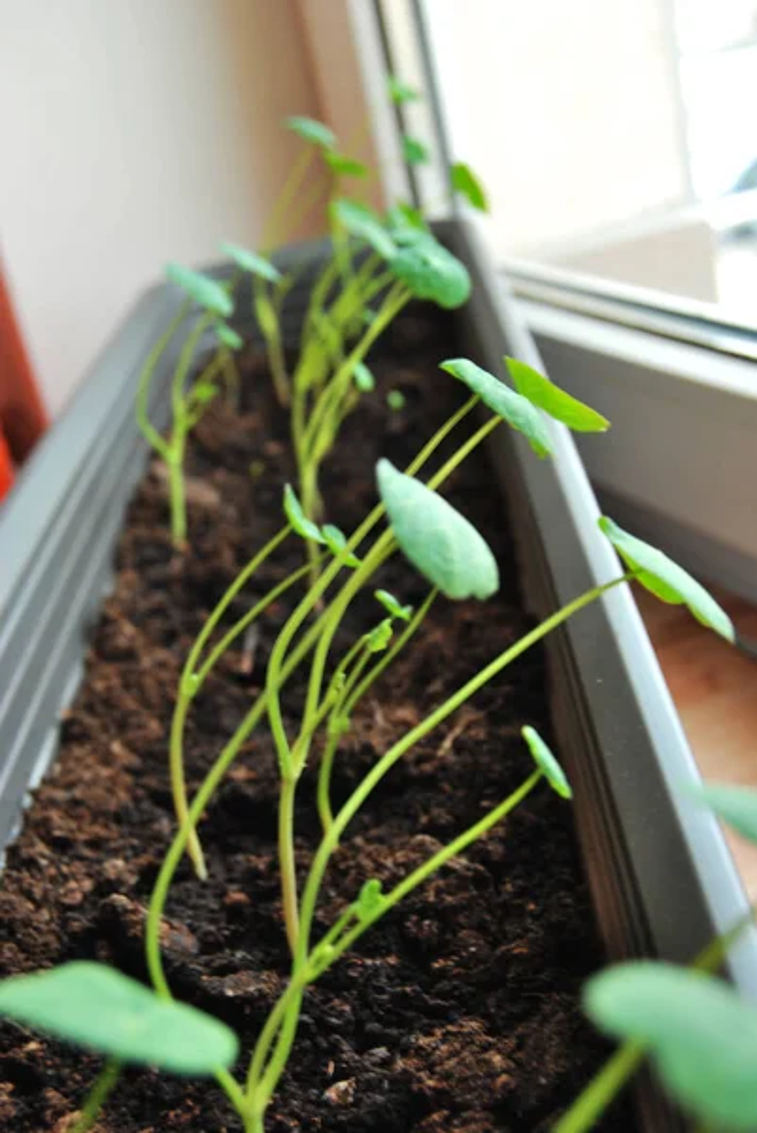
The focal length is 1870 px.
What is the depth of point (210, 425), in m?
0.59
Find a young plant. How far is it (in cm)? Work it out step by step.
Location: (182, 382)
Edge pixels: (174, 544), (204, 276)
Apparent size = √((204 − 174)² + (544 − 276)²) = 270 px
Physical size ≈ 8.0 cm
Depth = focal length × physical size / apparent size = 1870 × 8.0 / 270 = 55.4 cm
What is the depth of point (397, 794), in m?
0.39
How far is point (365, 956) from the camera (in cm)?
34.4
